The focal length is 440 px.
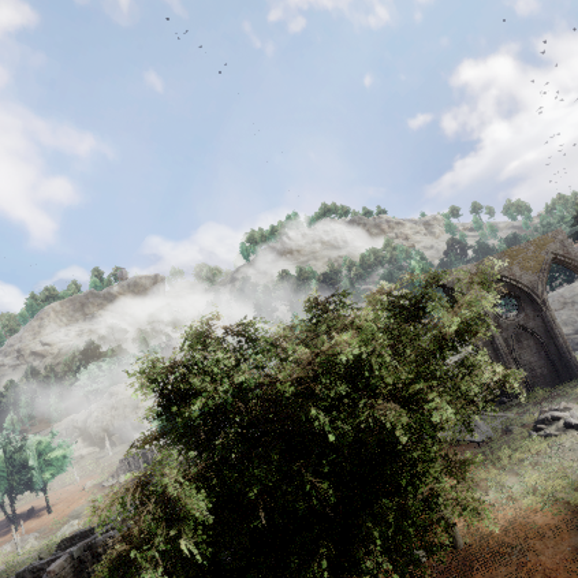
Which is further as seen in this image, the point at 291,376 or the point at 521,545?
the point at 521,545

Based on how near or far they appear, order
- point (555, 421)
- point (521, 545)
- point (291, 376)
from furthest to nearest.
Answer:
point (555, 421) → point (521, 545) → point (291, 376)

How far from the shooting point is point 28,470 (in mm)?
56893

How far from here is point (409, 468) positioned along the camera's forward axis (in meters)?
8.73

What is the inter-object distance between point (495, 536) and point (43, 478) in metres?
58.1

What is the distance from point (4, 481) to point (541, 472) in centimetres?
5989

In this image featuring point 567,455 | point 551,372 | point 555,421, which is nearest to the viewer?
point 567,455

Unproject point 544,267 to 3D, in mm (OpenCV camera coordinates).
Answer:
(17983, -1518, 29280)

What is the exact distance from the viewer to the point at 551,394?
2642 cm

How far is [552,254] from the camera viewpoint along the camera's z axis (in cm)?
2927

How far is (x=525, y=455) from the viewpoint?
1952cm

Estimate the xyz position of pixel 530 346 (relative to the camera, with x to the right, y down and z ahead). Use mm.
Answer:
(16744, 3975, 28925)

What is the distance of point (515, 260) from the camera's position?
29877 millimetres

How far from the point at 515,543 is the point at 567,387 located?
15.4 meters

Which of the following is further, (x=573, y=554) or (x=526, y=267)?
(x=526, y=267)

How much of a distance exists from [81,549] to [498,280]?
95.9 feet

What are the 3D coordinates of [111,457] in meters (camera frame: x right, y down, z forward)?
(-30.25, 29.00, 78.54)

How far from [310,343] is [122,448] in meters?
80.0

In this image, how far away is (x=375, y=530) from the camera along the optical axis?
783 cm

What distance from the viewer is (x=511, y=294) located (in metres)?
29.7

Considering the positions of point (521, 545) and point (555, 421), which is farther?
point (555, 421)

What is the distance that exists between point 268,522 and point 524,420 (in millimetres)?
20320

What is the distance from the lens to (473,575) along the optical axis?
538 inches
